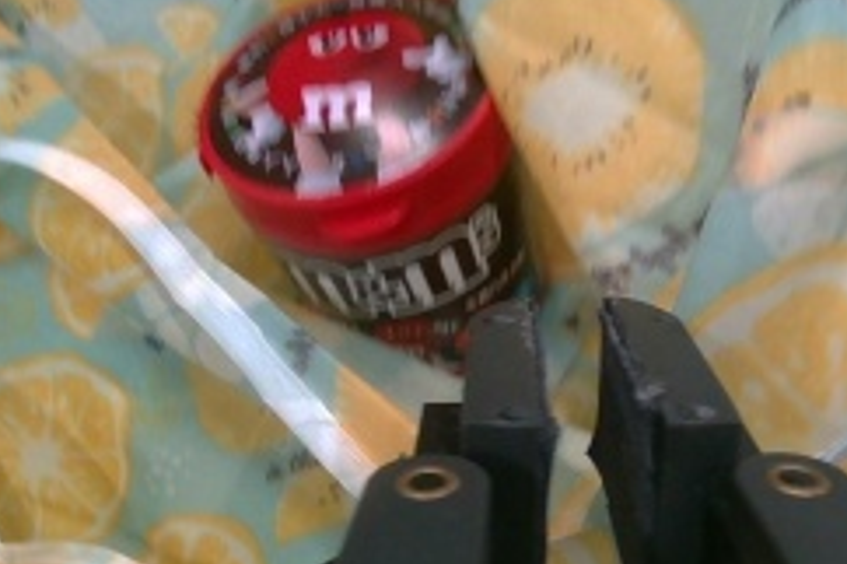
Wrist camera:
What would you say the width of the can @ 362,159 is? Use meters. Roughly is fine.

around 0.05m

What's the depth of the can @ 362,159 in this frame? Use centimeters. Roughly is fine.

around 14cm

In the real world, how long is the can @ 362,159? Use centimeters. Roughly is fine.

around 8cm

